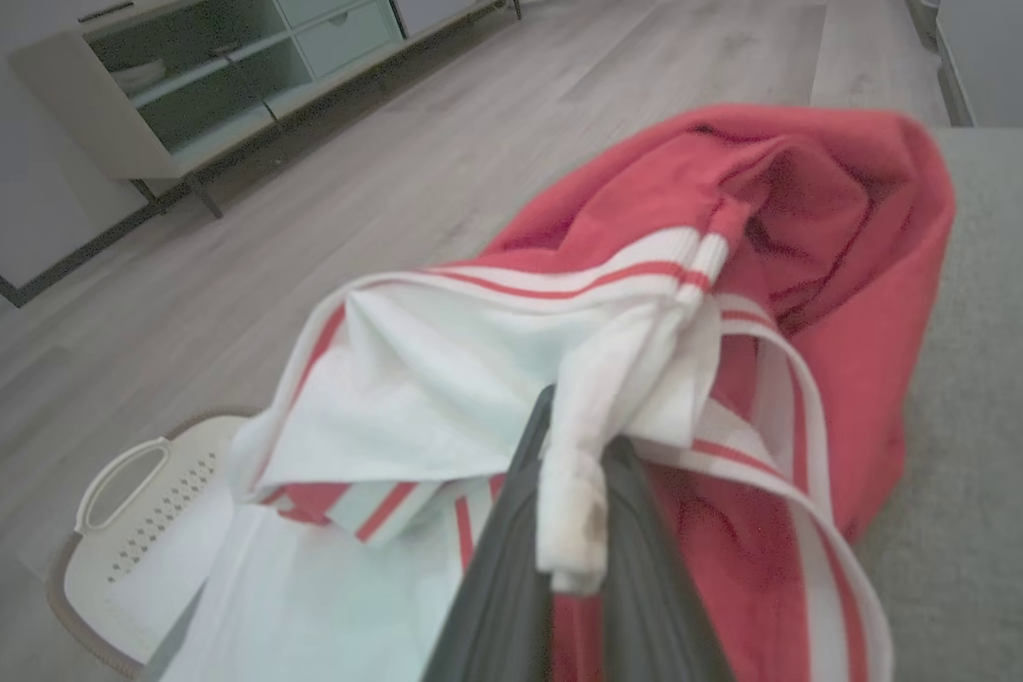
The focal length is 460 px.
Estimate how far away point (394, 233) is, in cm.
106.1
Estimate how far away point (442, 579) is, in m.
0.11
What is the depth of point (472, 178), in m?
1.18
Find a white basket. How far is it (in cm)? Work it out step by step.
Position in the image: (129, 529)
Edge pixels: (90, 651), (200, 416)
Span in pixels = √((200 - 90)² + (651 - 416)²) = 259 px
Physical span ≈ 25.3 cm
Depth = focal length × physical span / span in pixels = 460 × 25.3 / 259 = 44.9 cm
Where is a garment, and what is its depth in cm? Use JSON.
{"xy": [818, 238], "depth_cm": 10.9}
